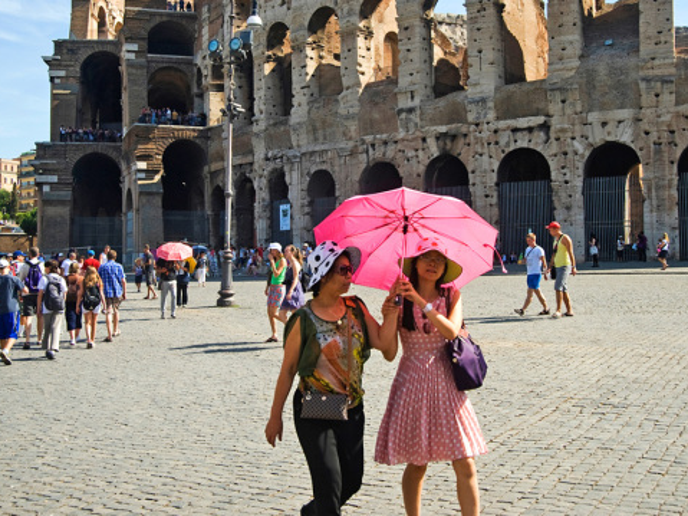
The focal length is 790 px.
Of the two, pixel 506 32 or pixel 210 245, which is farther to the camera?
pixel 210 245

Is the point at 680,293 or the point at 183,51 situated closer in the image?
the point at 680,293

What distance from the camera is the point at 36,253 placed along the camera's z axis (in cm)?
1275

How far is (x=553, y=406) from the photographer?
6.73 meters

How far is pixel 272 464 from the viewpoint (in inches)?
212

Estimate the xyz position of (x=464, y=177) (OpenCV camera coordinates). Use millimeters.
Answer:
(4592, -3062, 29972)

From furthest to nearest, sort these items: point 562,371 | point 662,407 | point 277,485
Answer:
point 562,371, point 662,407, point 277,485

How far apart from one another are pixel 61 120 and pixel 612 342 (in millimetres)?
37941

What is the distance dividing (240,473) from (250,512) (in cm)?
75

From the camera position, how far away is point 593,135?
24.6 meters

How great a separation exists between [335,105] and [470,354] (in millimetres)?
27094

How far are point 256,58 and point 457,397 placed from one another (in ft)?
104

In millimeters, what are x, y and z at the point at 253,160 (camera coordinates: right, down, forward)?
(-3916, -4227, 34105)

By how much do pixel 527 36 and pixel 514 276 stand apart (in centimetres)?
1081

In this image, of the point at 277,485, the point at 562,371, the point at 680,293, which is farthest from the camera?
the point at 680,293

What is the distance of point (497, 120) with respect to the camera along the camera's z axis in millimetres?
26142

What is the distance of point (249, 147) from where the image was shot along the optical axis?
113ft

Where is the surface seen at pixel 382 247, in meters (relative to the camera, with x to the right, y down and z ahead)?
(0.20, -0.05, 4.02)

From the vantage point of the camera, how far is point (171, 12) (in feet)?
131

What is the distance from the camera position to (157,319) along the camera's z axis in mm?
15471

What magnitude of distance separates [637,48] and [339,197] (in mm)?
11736

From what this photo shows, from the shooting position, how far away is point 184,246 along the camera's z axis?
15.6 metres

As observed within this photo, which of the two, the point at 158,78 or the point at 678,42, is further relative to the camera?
the point at 158,78
